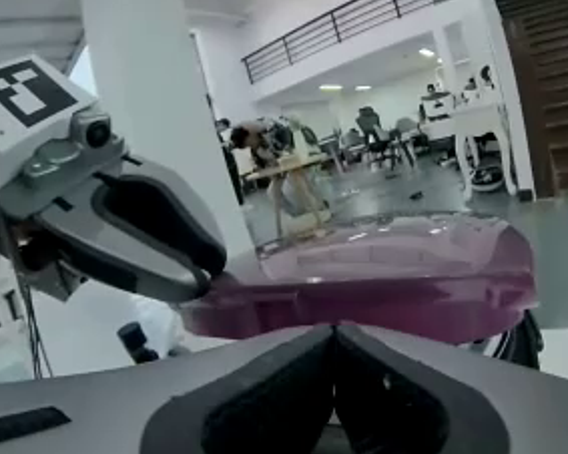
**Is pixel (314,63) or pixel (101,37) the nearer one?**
Going with pixel (101,37).

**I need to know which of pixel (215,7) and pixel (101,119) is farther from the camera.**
Probably pixel (215,7).

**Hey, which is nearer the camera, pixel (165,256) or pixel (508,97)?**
That would be pixel (165,256).

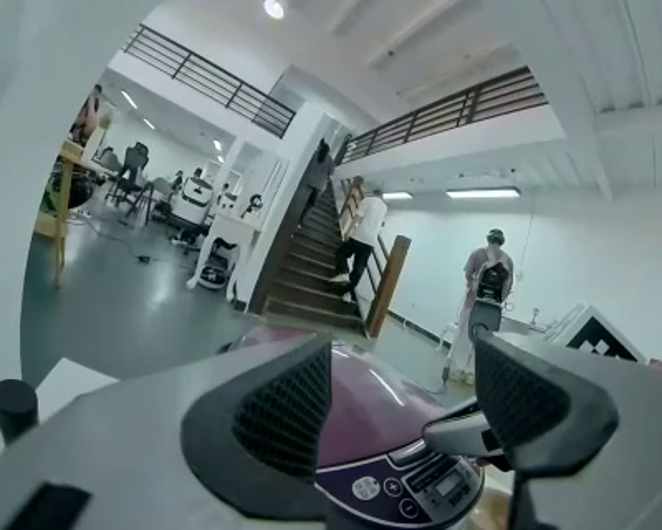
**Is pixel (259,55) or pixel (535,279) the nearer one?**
Going with pixel (535,279).

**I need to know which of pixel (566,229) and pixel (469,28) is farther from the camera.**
Probably pixel (469,28).

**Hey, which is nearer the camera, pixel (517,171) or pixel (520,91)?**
That would be pixel (520,91).

